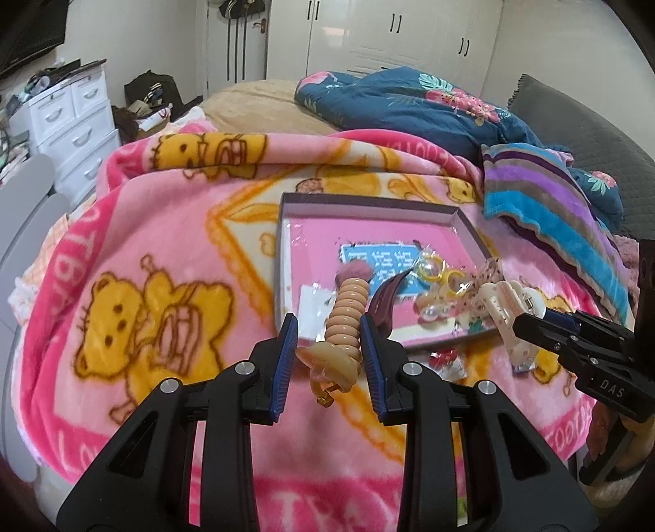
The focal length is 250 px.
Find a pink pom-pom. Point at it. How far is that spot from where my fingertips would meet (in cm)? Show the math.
Where the fingertips would meet: pixel (326, 327), depth ≈ 13.1 cm
Pink pom-pom: pixel (358, 268), depth ≈ 27.4 cm
Ahead = object depth − fingertip depth = 27.4 − 13.1 = 14.3 cm
Right of the fingertips ≈ 3.4 cm
Down from the fingertips ≈ -2.7 cm
Distance = √(ahead² + right² + down²) = √(14.3² + 3.4² + (-2.7)²) = 14.9 cm
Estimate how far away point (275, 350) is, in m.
0.09
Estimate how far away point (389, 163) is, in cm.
48.1
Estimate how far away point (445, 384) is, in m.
0.07
